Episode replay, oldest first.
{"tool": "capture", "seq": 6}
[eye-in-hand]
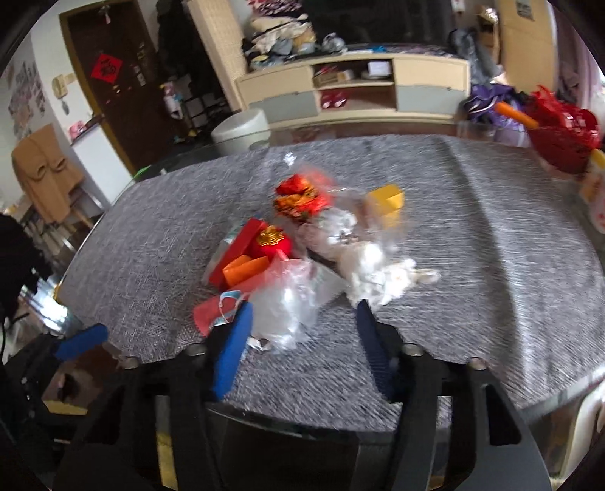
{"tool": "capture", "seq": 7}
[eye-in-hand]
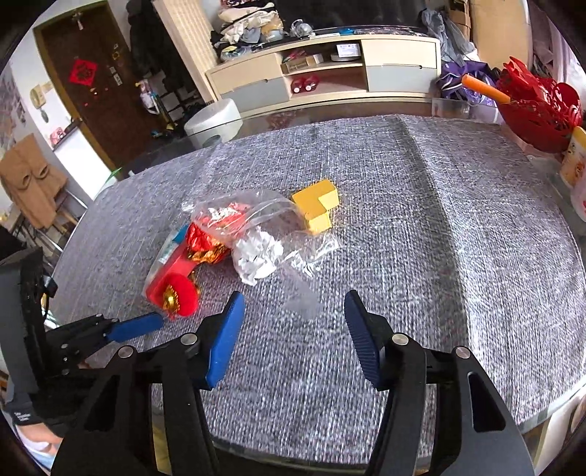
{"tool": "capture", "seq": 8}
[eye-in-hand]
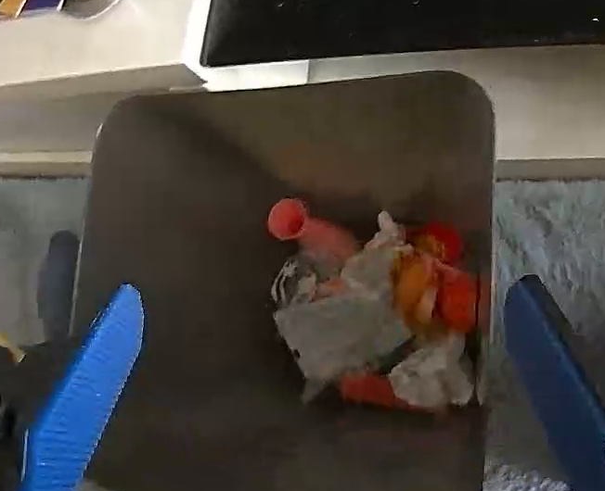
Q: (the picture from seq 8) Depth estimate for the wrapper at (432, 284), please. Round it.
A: About 38 cm.
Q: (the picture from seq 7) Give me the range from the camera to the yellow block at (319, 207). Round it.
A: Somewhere near 19 cm.
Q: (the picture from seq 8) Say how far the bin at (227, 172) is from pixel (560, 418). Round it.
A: Somewhere around 29 cm.
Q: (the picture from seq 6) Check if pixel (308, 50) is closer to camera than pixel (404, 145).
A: No.
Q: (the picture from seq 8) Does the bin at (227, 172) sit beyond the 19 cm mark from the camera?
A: Yes.
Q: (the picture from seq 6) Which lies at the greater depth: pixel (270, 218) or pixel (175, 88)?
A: Pixel (175, 88).
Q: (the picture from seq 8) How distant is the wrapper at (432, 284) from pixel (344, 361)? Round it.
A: Roughly 9 cm.
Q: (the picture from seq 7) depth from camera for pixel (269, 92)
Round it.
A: The camera is 121 cm from pixel (269, 92).
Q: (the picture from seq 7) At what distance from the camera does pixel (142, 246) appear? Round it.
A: It's about 26 cm away.
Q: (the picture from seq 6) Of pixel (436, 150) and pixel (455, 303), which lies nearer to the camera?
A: Going with pixel (455, 303).
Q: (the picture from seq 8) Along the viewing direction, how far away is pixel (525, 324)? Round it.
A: Estimated at 10 cm.
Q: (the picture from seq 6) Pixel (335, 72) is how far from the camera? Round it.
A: It's about 115 cm away.
